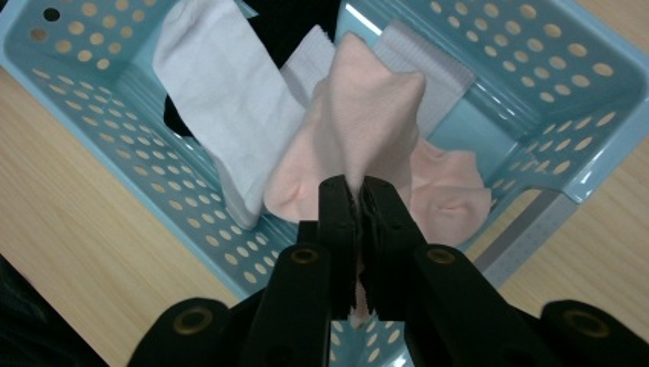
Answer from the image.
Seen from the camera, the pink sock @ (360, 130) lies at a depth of 0.11m.
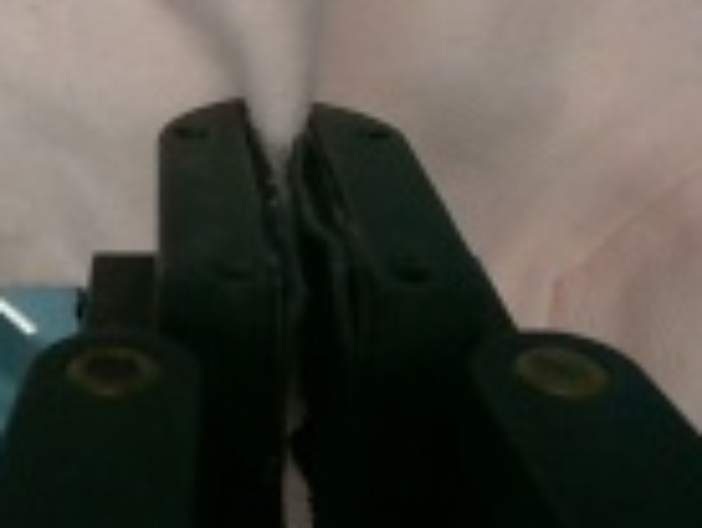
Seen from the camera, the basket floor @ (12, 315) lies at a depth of 0.17m.
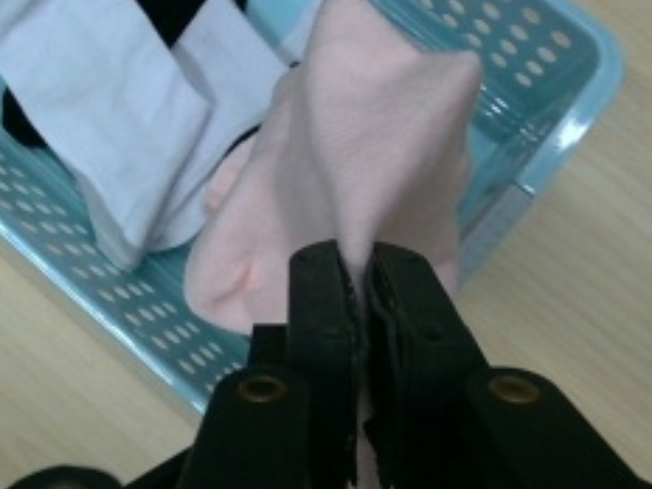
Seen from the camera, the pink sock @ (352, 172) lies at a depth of 0.11m.
